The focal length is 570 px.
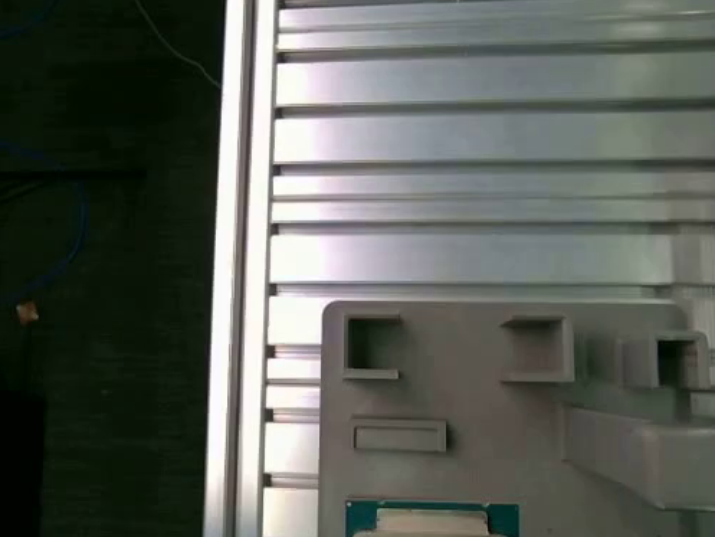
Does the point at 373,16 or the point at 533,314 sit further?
the point at 373,16

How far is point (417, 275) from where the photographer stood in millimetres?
362

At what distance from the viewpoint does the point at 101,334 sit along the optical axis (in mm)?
1240

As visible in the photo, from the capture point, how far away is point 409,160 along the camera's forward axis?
1.230 feet

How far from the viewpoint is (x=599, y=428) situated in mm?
272

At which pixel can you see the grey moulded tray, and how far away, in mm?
[486,415], 336 mm

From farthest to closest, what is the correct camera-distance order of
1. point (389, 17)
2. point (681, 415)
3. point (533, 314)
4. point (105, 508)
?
point (105, 508) > point (389, 17) > point (681, 415) > point (533, 314)

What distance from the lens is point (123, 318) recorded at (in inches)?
48.90

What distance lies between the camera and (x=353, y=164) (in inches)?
14.89

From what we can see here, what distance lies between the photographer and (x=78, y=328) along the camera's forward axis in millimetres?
1246

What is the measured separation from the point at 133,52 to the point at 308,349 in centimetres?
124.1

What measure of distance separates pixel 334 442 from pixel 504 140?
21.9 centimetres

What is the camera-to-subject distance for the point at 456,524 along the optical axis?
0.132 meters

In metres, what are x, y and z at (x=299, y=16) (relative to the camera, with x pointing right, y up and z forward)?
(-0.040, 0.172, 0.398)

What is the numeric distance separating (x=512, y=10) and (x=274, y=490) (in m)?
0.347

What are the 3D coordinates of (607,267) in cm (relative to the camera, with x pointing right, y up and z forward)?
(15.4, 0.1, 35.4)

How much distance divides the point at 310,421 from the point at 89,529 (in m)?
1.076

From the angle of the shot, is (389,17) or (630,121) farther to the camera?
(389,17)
